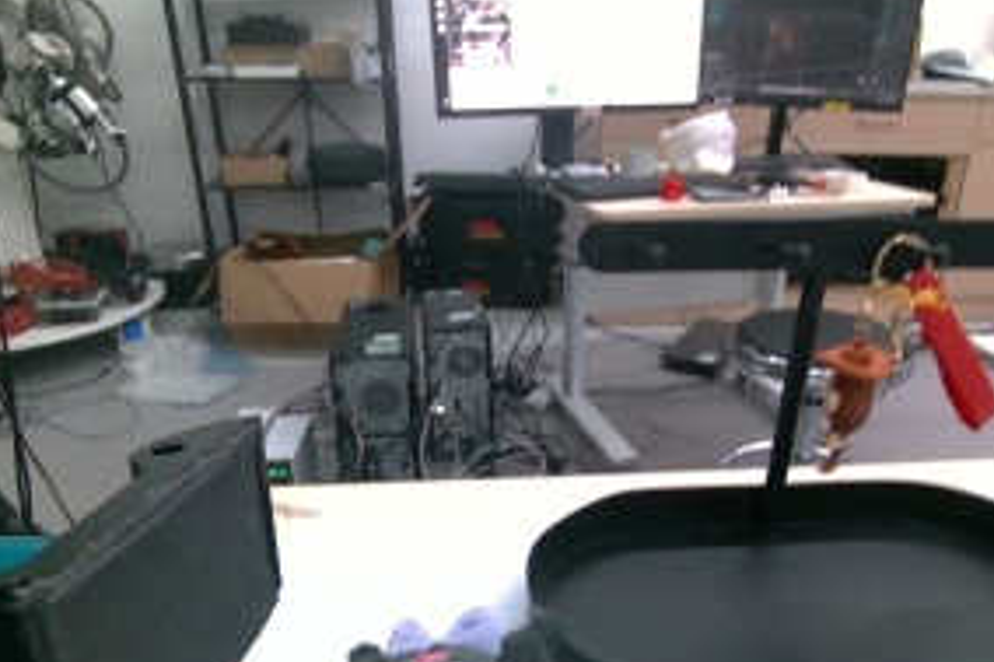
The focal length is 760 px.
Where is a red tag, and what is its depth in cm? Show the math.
Position in the image: (964, 376)
Endpoints: (914, 275), (986, 420)
Apparent size = √((986 - 914)² + (420 - 275)²) = 162 px
Real size ≈ 7.6 cm
Depth = focal length × real size / apparent size = 760 × 7.6 / 162 = 35.7 cm
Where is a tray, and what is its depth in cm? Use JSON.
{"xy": [820, 621], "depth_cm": 39.2}
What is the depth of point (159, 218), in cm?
296.5
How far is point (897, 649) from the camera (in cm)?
37.4
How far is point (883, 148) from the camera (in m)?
2.58
